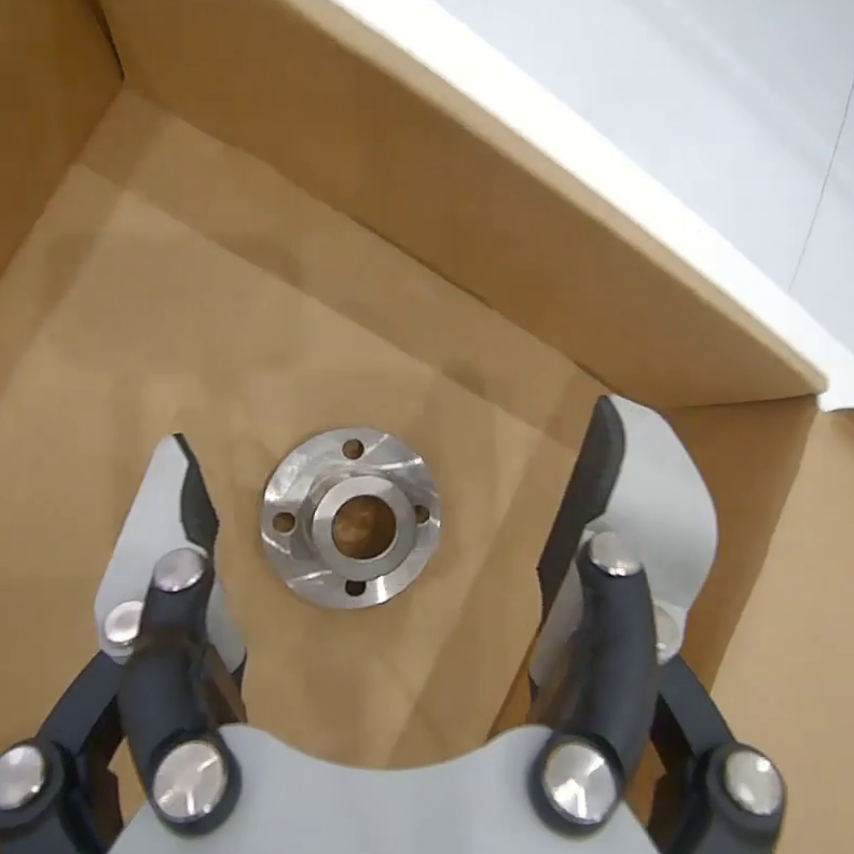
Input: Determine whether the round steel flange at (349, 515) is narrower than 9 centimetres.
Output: Yep.
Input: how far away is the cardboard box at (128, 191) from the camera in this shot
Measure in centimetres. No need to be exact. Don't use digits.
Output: Fourteen centimetres.
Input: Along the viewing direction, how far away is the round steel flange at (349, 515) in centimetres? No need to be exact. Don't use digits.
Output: Fifteen centimetres.
